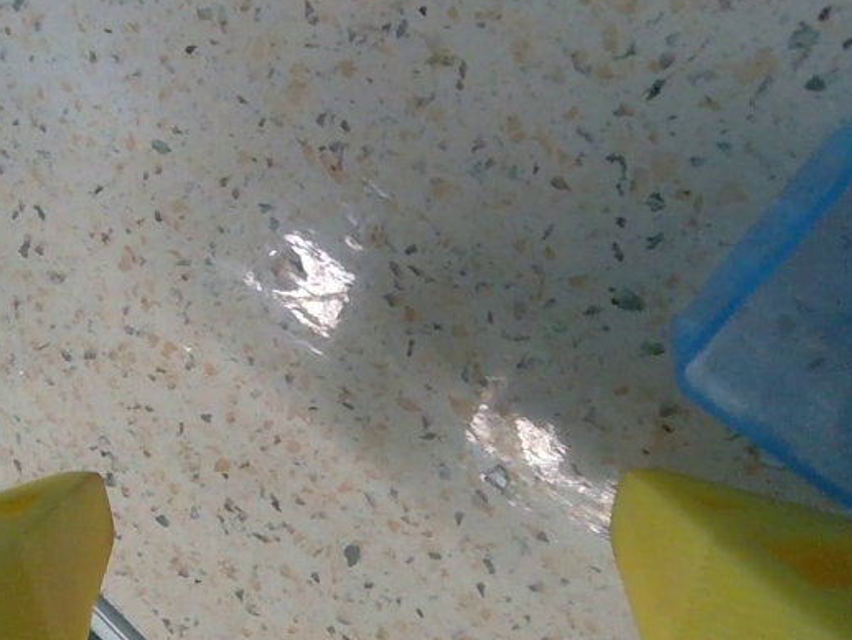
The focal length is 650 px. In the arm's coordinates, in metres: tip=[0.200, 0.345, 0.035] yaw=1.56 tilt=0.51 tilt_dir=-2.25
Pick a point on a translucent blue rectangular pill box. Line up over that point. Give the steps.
Translucent blue rectangular pill box: pixel (793, 358)
Where the gripper would land: (417, 433)
Error right in the picture ≈ 0.056 m
Error up in the picture ≈ 0.022 m
Picture right, in the arm's axes = (cos(yaw), sin(yaw)) = (cos(1.56), sin(1.56)) = (0.011, 1.000)
Picture up, in the arm's axes = (-sin(yaw), cos(yaw)) = (-1.000, 0.011)
Move = error right × picture right + error up × picture up = 0.056 × (0.011, 1.000) + 0.022 × (-1.000, 0.011) = (-0.021, 0.056) m
Target = tip + move = (0.200, 0.345) + (-0.021, 0.056) = (0.179, 0.401) m
Length of the move = √((-0.021)² + 0.056²) = 0.060 m
Lined up to begin with (within 0.02 m)? 0.060 ≥ 0.02, so no
